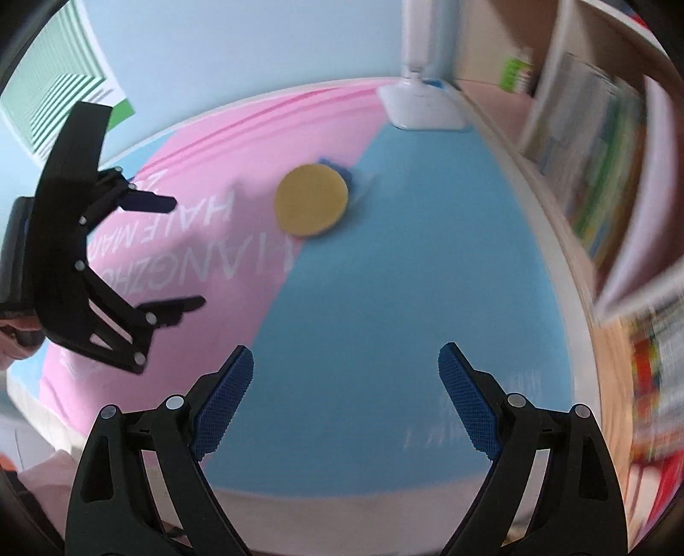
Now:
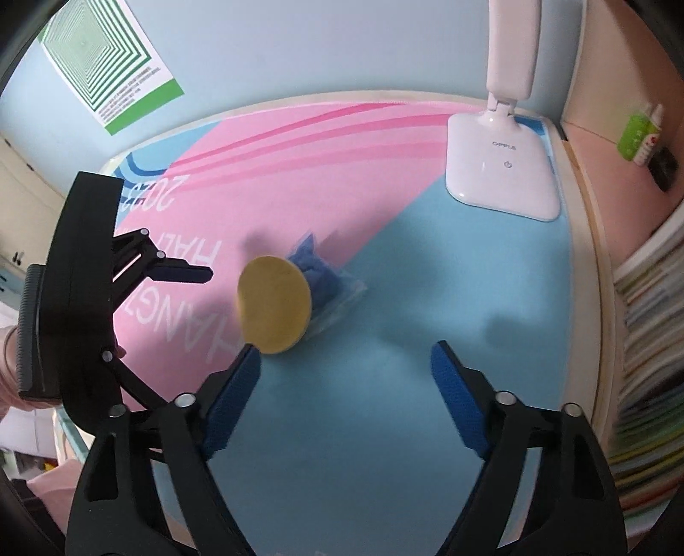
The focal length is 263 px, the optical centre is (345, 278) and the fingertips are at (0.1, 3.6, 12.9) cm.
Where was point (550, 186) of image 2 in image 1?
[459, 114]
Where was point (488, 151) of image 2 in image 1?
[413, 100]
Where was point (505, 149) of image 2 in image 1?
[424, 97]
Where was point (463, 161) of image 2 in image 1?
[398, 107]
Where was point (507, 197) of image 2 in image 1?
[435, 122]
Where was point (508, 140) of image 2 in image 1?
[424, 93]
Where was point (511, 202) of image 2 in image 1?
[438, 124]
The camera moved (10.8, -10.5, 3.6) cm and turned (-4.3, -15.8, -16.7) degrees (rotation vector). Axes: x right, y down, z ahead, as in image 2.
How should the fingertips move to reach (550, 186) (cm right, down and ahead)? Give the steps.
In image 1: (459, 114)
Lens distortion: too large to triangulate
Depth ≈ 18.6 cm
Right of the camera ≈ 20.0 cm
Down from the camera ≈ -9.0 cm
From the fingertips = (right, down, depth) − fingertips = (20.0, -9.0, 18.6) − (0.1, 3.6, 12.9) = (19.9, -12.6, 5.7) cm
Between the fingers? no
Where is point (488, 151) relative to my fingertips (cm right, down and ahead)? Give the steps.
In image 1: (413, 100)
Lens distortion: too large to triangulate
Depth ≈ 21.2 cm
Right of the camera ≈ 14.4 cm
Down from the camera ≈ -12.8 cm
From the fingertips = (right, down, depth) − fingertips = (14.4, -12.8, 21.2) − (0.1, 3.6, 12.9) = (14.3, -16.4, 8.3) cm
Between the fingers? no
